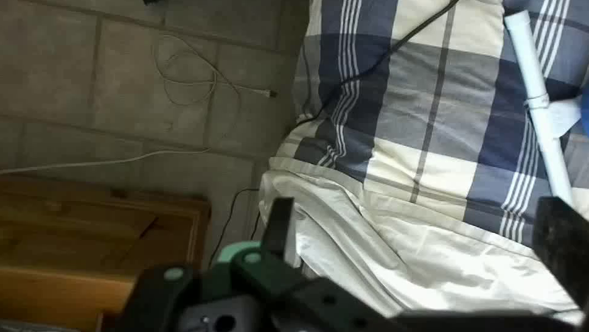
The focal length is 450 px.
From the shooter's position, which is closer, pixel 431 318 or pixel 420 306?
pixel 431 318

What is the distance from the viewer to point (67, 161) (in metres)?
1.283

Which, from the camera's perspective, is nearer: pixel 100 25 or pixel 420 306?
pixel 420 306

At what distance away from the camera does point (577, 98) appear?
0.626 metres

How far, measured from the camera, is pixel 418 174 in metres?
0.643

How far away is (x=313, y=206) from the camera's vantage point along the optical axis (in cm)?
69.6

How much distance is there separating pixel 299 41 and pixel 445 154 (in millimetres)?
738

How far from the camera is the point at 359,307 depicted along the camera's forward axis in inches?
3.50

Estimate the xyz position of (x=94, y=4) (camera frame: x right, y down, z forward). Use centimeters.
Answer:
(-52.1, -42.4, 122.0)

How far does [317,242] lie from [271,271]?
580 mm

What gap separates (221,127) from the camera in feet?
4.231

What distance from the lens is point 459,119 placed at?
62.4cm

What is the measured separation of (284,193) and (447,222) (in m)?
0.264

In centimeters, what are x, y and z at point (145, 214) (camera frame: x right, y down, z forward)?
(-35.7, 11.8, 111.8)

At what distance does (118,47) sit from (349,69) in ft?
2.588

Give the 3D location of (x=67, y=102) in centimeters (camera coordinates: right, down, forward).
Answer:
(-60.5, -17.1, 125.8)

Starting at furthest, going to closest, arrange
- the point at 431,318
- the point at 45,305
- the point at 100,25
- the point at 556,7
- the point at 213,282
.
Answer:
the point at 100,25 > the point at 45,305 > the point at 556,7 > the point at 213,282 > the point at 431,318

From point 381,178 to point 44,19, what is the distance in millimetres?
1041

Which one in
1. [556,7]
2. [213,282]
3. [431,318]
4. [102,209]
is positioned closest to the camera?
[431,318]

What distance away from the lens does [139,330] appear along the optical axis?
9.2cm

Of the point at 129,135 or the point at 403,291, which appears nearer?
the point at 403,291

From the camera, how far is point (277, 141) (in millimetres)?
1306

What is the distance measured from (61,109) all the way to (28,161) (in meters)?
0.171
